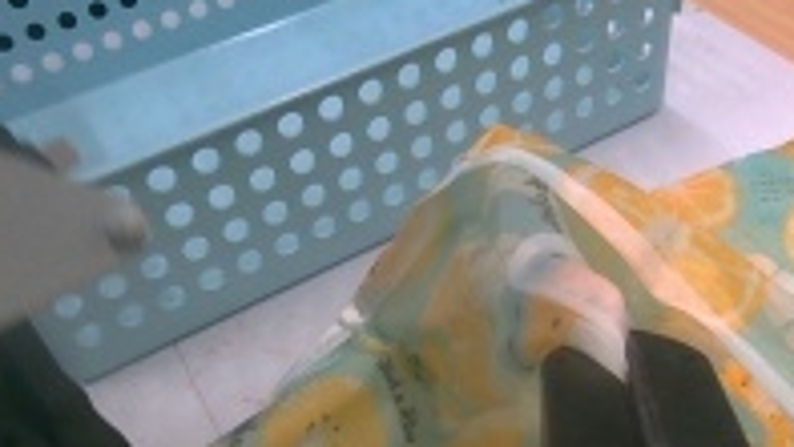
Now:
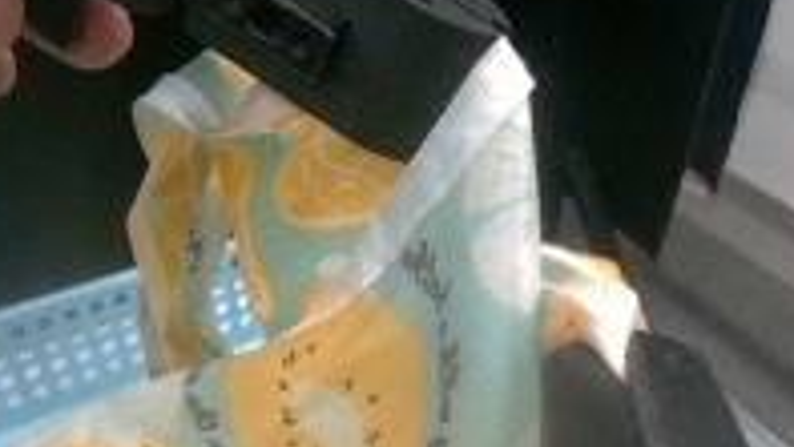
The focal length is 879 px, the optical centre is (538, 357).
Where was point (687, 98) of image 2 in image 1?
out of view
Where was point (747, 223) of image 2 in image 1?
out of view
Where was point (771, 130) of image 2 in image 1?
out of view
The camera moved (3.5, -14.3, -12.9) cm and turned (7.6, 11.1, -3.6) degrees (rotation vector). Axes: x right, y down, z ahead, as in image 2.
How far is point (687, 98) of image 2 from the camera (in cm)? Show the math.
Match in image 1: out of view, so can't triangulate
Depth ≈ 148.7 cm
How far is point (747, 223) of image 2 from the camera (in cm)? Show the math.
Match in image 1: out of view, so can't triangulate
Depth ≈ 201.3 cm
